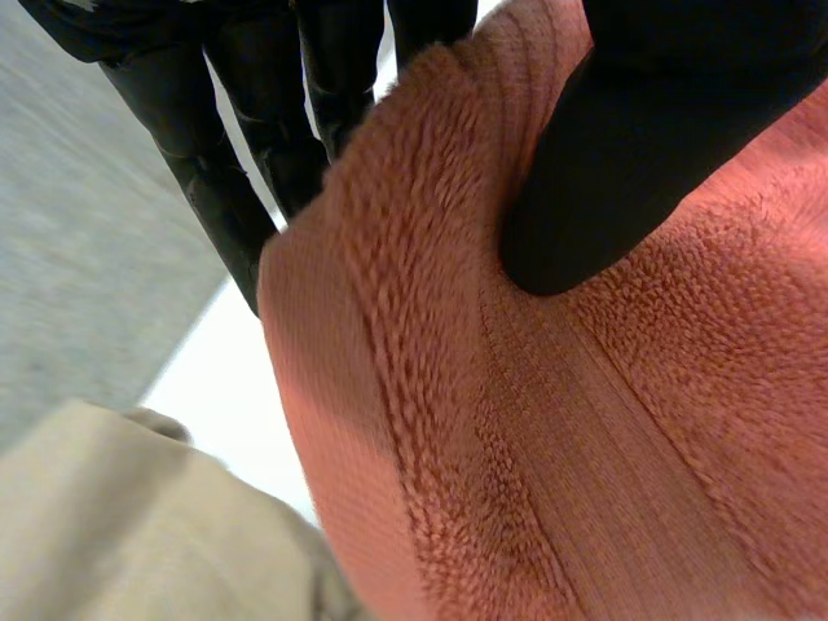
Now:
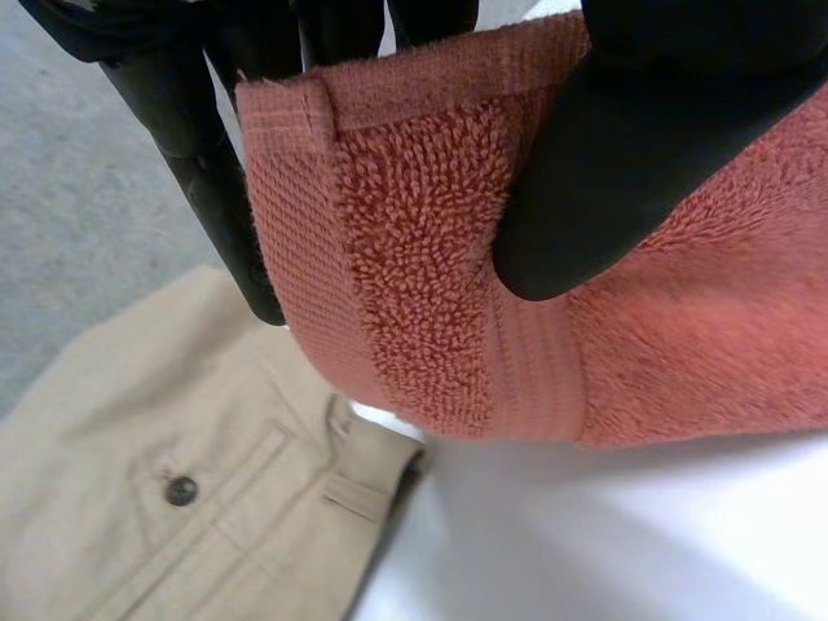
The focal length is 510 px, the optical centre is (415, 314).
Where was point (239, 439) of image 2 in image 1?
out of view
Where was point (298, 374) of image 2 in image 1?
[254, 552]
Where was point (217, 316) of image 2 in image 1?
[108, 482]
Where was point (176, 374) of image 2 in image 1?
[50, 606]
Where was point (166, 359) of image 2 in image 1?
[27, 583]
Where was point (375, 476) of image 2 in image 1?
out of view
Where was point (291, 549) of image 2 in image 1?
out of view
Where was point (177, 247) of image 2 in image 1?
[63, 340]
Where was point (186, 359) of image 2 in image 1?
[65, 572]
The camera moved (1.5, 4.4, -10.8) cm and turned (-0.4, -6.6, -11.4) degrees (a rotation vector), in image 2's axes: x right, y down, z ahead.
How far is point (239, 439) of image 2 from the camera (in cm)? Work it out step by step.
In image 1: out of view, so can't triangulate
Estimated depth ≈ 29.0 cm
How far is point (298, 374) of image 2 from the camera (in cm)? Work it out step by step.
In image 1: (254, 552)
Lens distortion: small
Corrected for the turn = (254, 552) rotated by (0.4, 6.6, 11.4) degrees = (275, 510)
Shift in y = 510 - 374 = 136 px
Pixels from centre = 510 - 314 = 196 px
Depth = (focal length * move down - pixels from centre * move ahead) / shift = (510 * 4.4 - 196 * (-10.8)) / 136 = (2244 - (-2116.8)) / 136 = 4360.8 / 136 = 32.1 cm
